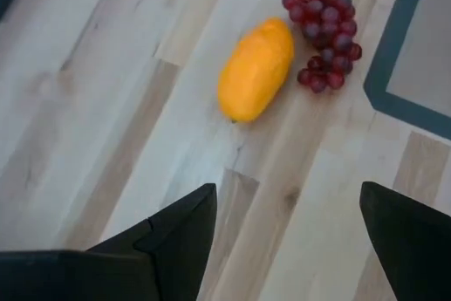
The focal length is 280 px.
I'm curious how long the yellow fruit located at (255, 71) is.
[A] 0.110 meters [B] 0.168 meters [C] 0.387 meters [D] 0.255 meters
[A]
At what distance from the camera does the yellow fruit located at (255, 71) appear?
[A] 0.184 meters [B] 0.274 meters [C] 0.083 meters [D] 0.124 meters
[B]
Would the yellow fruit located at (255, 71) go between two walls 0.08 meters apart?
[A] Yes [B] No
[A]
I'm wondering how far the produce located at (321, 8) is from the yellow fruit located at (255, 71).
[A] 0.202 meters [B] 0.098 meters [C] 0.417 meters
[B]
